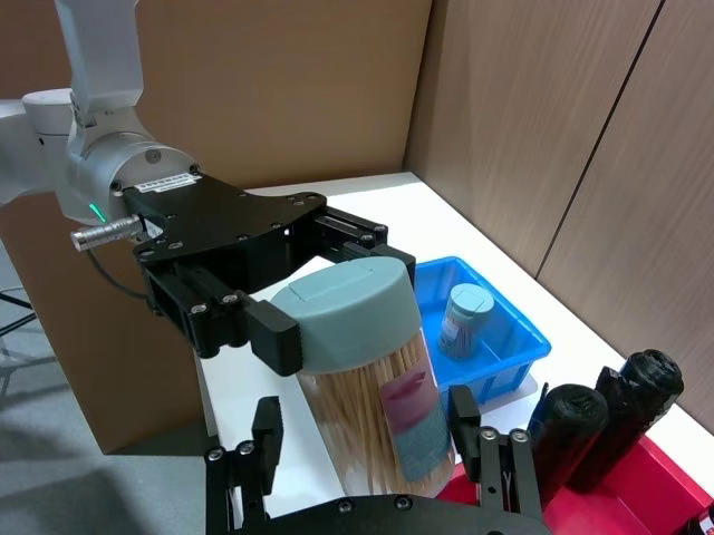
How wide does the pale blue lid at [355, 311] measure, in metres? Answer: 0.037 m
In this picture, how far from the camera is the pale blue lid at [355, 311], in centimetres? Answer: 13.0 cm
